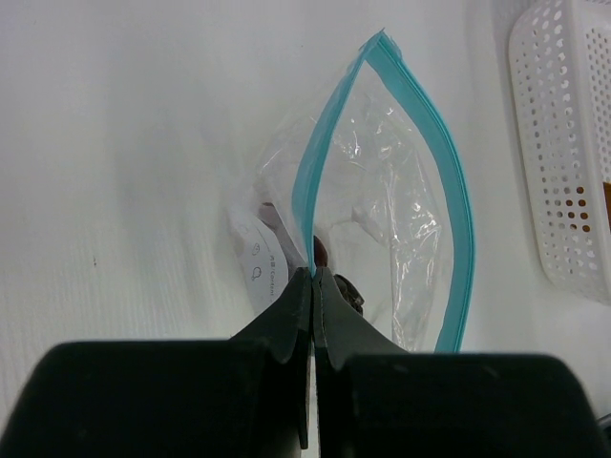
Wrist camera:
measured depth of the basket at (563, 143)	33 cm
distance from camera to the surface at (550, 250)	37 cm
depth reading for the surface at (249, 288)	28 cm
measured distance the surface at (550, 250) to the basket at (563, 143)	11 cm
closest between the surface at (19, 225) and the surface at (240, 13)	the surface at (19, 225)
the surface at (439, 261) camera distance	32 cm
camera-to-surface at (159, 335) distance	26 cm
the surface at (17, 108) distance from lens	23 cm
